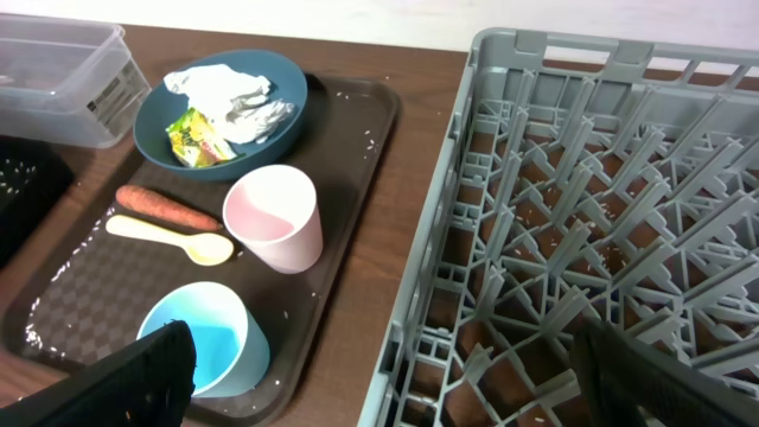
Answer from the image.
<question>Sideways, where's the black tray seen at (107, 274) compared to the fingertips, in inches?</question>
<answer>Probably 10.7 in to the left.</answer>
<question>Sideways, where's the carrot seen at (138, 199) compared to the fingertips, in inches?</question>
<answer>Probably 9.9 in to the left.</answer>
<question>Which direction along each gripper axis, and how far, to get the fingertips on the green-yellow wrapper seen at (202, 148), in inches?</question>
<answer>The gripper should go 8.2 in to the left, 1.9 in down and 14.5 in forward.</answer>
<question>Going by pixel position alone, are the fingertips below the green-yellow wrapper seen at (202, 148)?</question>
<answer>Yes.</answer>
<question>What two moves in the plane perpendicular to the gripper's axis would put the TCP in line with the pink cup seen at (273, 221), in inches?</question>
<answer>To line the gripper up with the pink cup seen at (273, 221) in its own frame, it should move 3.8 in to the left and 3.4 in down.</answer>
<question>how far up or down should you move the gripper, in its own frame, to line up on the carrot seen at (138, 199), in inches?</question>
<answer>The up/down move of the end effector in its own frame that lines it up with the carrot seen at (138, 199) is 3.3 in down.</answer>
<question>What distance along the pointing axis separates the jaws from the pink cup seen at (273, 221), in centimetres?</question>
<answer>Around 25.0 cm to go.</answer>
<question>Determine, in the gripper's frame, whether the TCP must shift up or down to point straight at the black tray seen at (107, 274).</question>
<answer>To aim directly at the black tray seen at (107, 274), the end effector must shift, in its own frame, down.</answer>
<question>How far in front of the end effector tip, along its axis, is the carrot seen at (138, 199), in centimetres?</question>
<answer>29.7 cm from the fingertips.</answer>
